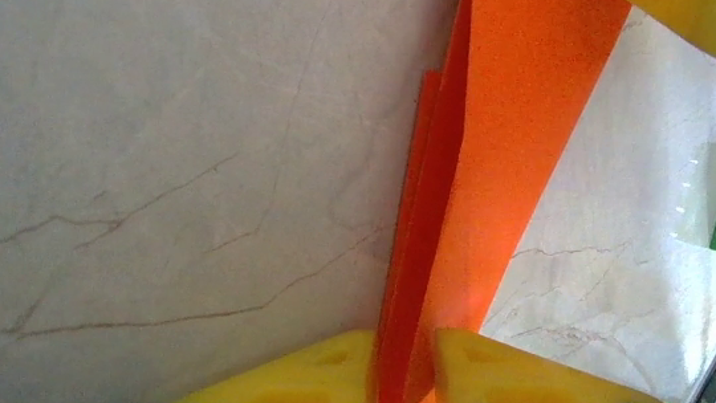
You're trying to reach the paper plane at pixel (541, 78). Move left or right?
Right.
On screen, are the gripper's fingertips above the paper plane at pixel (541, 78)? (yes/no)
No.
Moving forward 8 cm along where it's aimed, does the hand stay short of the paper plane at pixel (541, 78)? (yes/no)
No.
